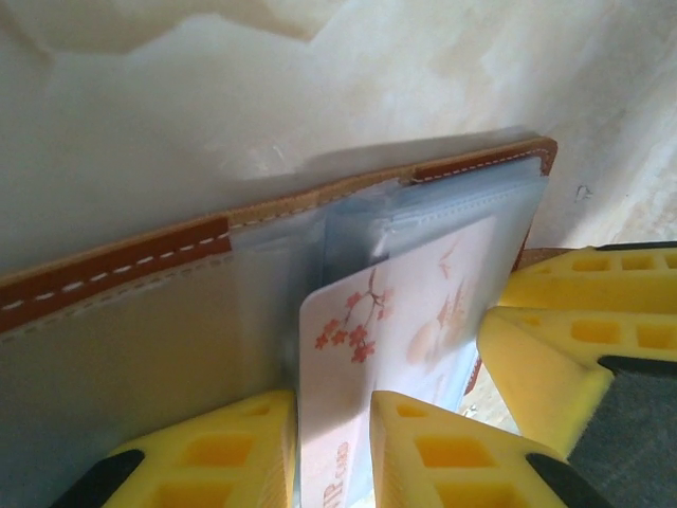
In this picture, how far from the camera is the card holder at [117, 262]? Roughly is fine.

It's 6 centimetres away.

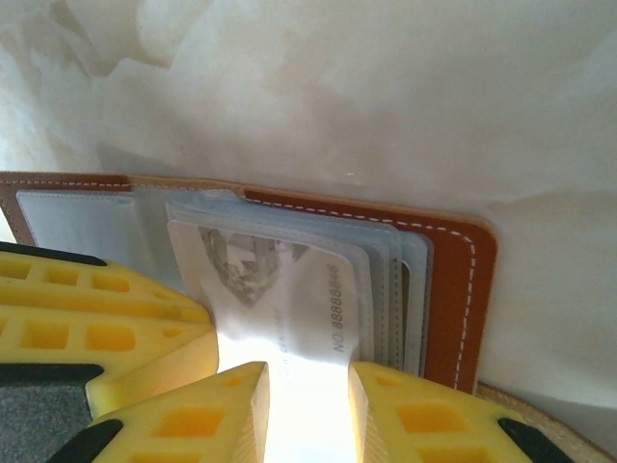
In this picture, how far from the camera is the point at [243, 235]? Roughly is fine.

It's 9 centimetres away.

